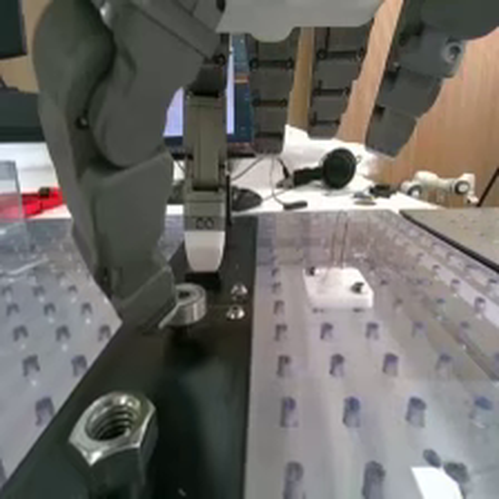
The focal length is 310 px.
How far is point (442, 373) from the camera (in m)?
0.132
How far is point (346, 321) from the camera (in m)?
0.169
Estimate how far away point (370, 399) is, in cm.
12.0
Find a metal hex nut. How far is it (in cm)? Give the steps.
Position in the image: (128, 446)
Opposite edges: (70, 442), (154, 442)
Size in the image = 154 - 70 = 84 px
True size: about 2.0 cm
Distance from the camera = focal length * true size / size in the image = 310 * 2.0 / 84 = 7.4 cm
